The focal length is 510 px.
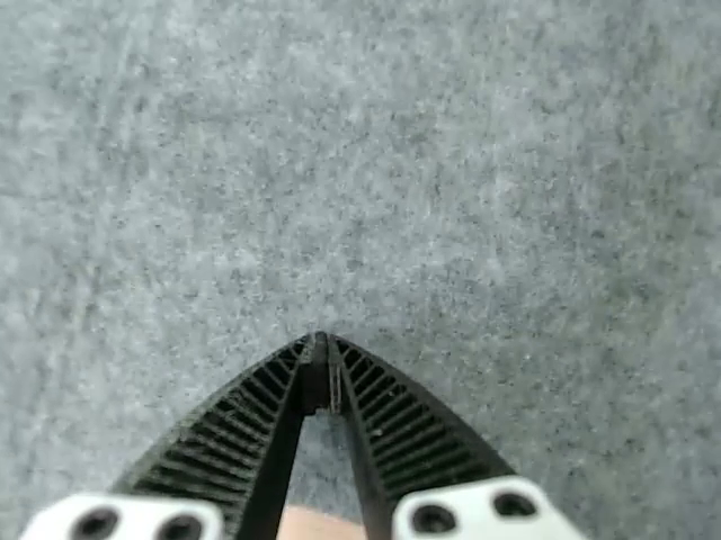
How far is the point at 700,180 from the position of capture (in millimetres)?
132

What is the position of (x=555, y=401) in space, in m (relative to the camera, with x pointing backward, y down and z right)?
(-0.136, 0.036, 0.055)

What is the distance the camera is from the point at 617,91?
13.5 centimetres

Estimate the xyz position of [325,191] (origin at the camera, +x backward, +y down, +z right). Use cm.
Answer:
(-14.5, -2.0, -0.6)

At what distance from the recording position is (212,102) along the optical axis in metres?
0.149

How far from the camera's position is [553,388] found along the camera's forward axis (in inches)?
5.35

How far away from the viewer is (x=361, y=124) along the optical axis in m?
0.144

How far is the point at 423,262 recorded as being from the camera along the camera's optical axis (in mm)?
141

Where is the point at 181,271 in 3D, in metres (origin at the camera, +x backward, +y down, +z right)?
(-0.149, 0.003, -0.048)

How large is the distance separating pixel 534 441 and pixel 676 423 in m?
0.035

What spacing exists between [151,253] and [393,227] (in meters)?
0.071

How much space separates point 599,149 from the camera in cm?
13.6

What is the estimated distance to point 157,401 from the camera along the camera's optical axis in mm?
149

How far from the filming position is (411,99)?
0.142 m

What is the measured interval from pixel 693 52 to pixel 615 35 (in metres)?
0.020

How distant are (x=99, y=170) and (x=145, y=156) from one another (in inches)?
0.58

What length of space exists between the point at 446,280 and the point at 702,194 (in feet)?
0.224

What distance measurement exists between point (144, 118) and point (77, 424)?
0.304 feet
